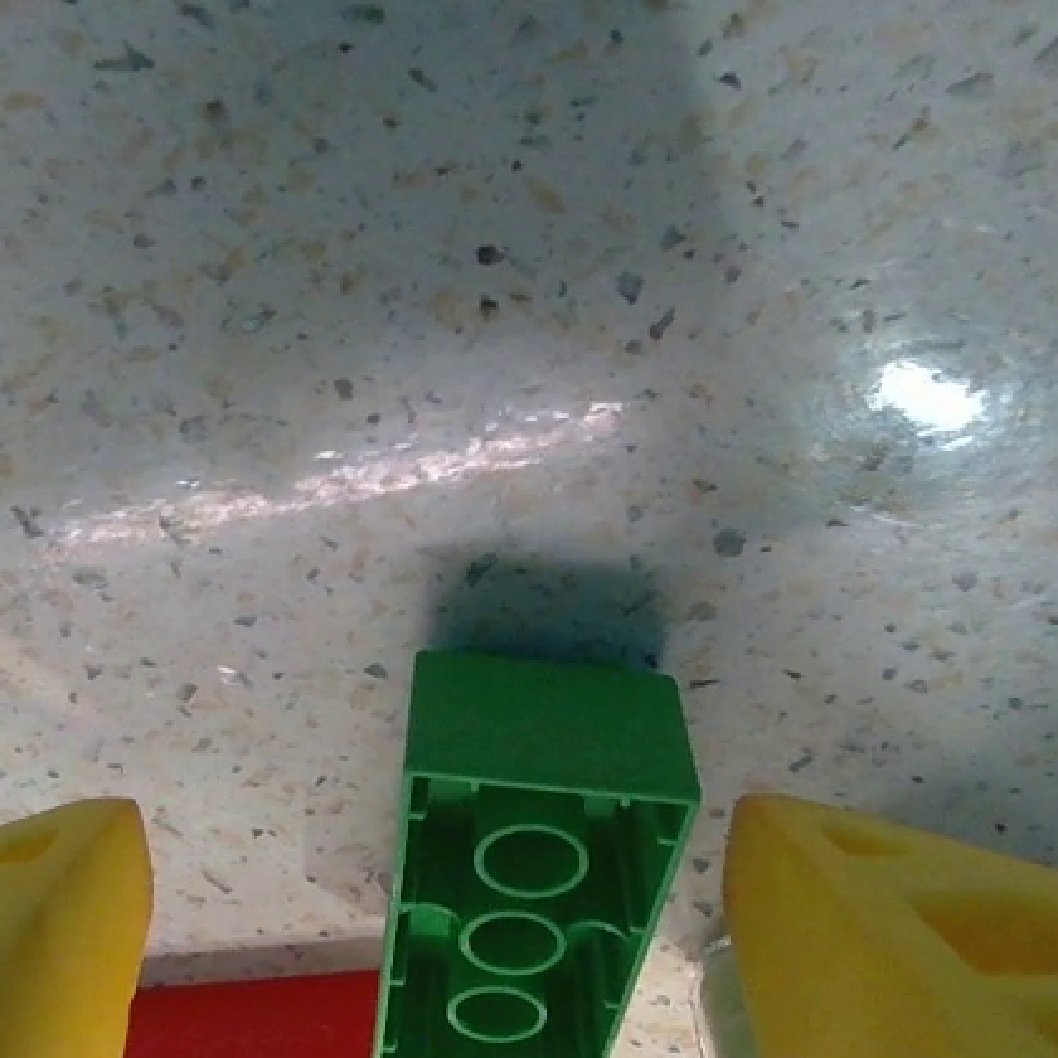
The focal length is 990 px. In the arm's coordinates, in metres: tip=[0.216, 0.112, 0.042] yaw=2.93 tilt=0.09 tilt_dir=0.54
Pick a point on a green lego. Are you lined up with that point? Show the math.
Green lego: at (550, 784)
Spot straight below the gripper: (444, 729)
Error right in the image ≈ 0.011 m
Error up in the image ≈ -0.003 m
Image right, in the arm's axes = (cos(yaw), sin(yaw)) = (cos(2.93), sin(2.93)) = (-0.978, 0.210)
Image up, in the arm's axes = (-sin(yaw), cos(yaw)) = (-0.210, -0.978)
Move = error right × image right + error up × image up = 0.011 × (-0.978, 0.210) + (-0.003) × (-0.210, -0.978) = (-0.010, 0.005) m
Goal = tip + move = (0.216, 0.112) + (-0.010, 0.005) = (0.206, 0.117) m
Length of the move = √((-0.010)² + 0.005²) = 0.011 m
Lined up (within 0.02 m)? 0.011 < 0.02, so yes
